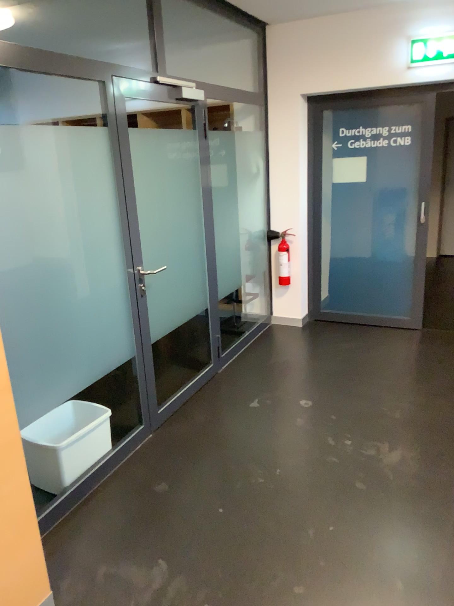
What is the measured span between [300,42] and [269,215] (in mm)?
1441

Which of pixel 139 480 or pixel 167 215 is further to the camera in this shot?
pixel 167 215

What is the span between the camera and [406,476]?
2.51 metres

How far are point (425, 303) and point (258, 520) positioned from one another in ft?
9.48

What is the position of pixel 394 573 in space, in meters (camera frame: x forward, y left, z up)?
(1.96, -0.66, -1.08)

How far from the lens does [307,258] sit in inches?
187

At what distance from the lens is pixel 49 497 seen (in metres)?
2.51

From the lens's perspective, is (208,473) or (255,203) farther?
(255,203)

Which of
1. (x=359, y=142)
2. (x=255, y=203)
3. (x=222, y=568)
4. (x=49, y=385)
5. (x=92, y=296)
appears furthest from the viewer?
(x=255, y=203)

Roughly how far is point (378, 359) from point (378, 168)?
1.66 metres

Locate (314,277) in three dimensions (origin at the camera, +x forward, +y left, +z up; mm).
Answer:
(4797, -849, 186)

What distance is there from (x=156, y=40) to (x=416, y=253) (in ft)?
8.91

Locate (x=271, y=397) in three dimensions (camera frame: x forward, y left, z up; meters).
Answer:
(3.39, -0.31, -0.69)

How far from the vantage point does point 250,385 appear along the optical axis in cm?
358

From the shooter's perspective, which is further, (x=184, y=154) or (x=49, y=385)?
(x=184, y=154)

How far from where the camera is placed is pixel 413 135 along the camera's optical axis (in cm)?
408

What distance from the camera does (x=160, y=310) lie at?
126 inches

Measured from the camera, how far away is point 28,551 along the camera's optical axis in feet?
5.82

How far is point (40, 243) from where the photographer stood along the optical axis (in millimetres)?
2145

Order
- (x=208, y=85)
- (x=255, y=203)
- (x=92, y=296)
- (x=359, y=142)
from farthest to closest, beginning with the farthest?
(x=255, y=203)
(x=359, y=142)
(x=208, y=85)
(x=92, y=296)

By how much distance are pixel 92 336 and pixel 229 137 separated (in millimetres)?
2674

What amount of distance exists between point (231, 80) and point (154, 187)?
2.01 meters

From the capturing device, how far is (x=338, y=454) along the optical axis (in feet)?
8.93
